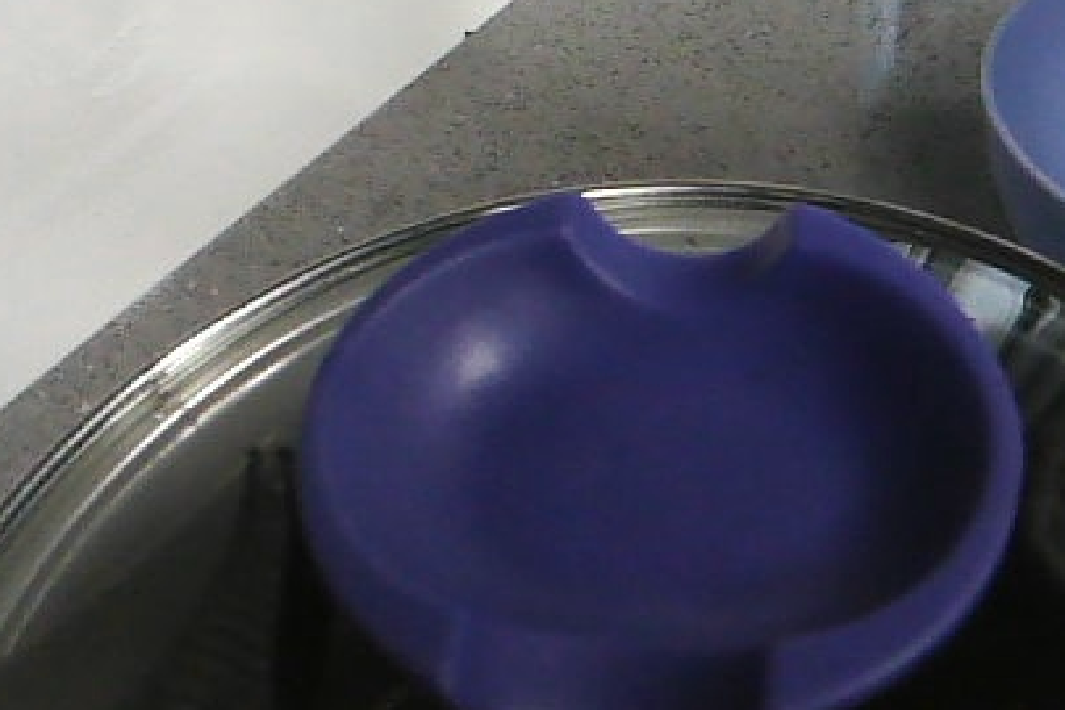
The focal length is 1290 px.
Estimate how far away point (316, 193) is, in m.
0.446
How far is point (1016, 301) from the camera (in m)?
0.178
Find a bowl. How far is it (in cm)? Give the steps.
Pixel: (642, 493)
Edges: (300, 457), (1015, 489)
Size in the image = sqrt((1015 - 300)^2 + (489 - 457)^2) = 716 px
True size: about 5.3 cm
Depth = focal length * true size / size in the image = 1290 * 5.3 / 716 = 9.5 cm
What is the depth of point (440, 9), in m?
0.496
